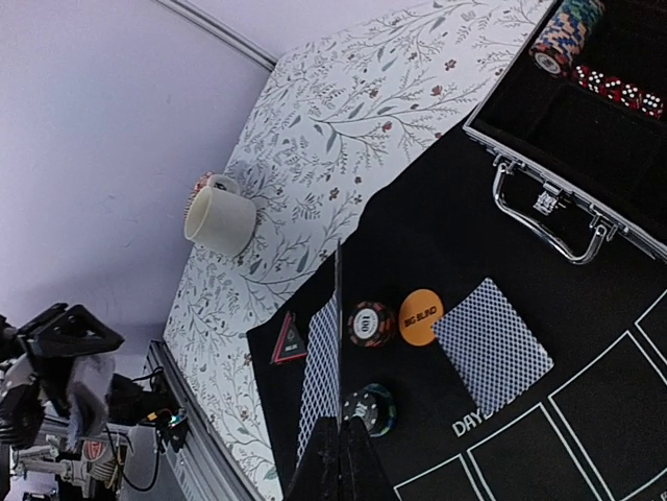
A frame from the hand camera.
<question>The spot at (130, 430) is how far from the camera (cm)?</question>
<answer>74.5 centimetres.</answer>
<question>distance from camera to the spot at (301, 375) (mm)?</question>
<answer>Maybe 369 millimetres.</answer>
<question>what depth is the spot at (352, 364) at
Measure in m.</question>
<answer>Roughly 0.330 metres.</answer>
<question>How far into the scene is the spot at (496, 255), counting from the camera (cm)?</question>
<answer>It's roughly 26.1 centimetres from the lens.</answer>
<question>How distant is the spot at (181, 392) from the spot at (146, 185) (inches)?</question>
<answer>It's about 17.3 inches.</answer>
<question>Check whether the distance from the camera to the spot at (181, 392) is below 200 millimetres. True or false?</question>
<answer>False</answer>
